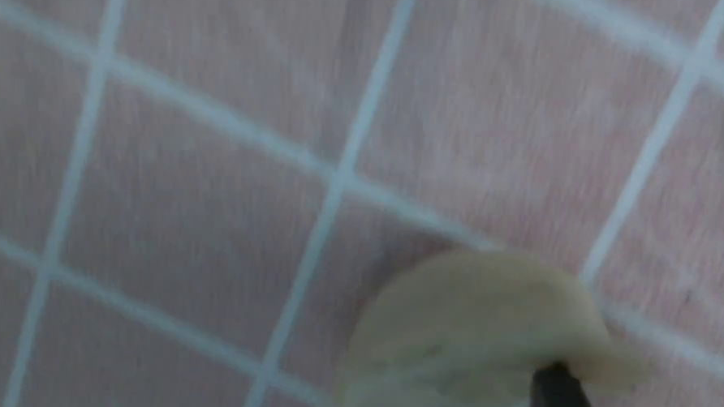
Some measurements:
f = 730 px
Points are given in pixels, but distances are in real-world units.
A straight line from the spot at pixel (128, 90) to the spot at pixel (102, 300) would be 4.3cm long.
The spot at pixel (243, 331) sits 14.5cm from the camera.
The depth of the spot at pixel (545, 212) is 13.2cm.
